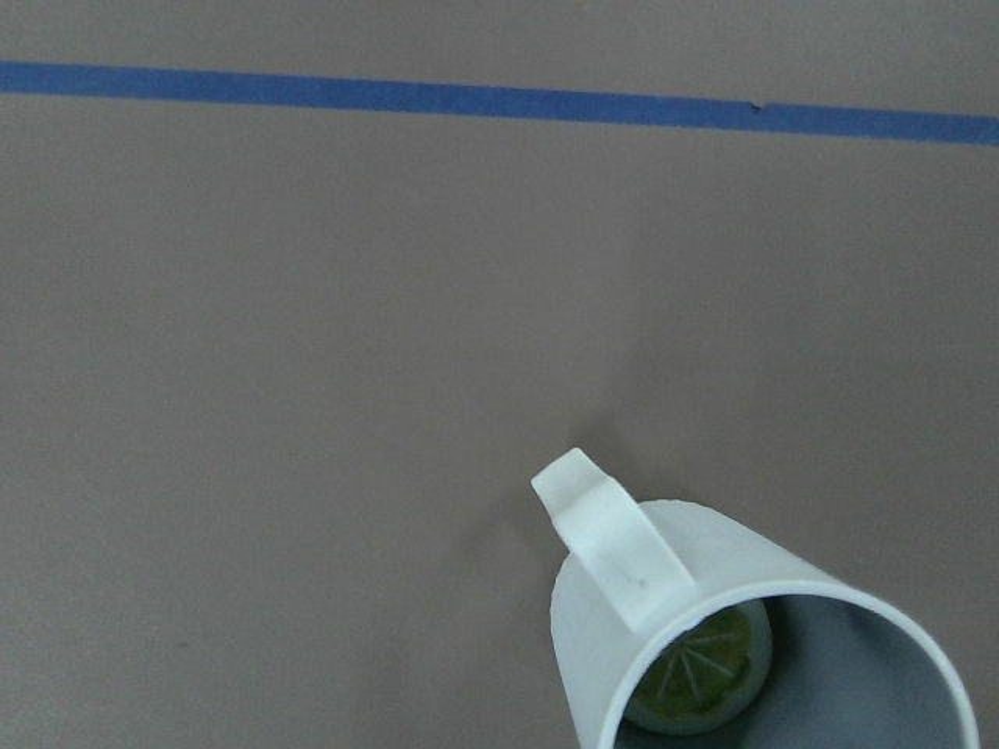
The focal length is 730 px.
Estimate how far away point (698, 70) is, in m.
0.242
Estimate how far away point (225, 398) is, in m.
0.237
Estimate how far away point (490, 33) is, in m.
0.238
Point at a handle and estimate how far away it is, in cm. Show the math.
Location: (622, 553)
Edge pixels: (577, 557), (640, 510)
Size in pixels = sqrt((640 - 577)**2 + (557 - 510)**2) = 79 px
Real size ~ 1.9 cm
Depth = focal length * real size / size in pixels = 730 * 1.9 / 79 = 17.6 cm
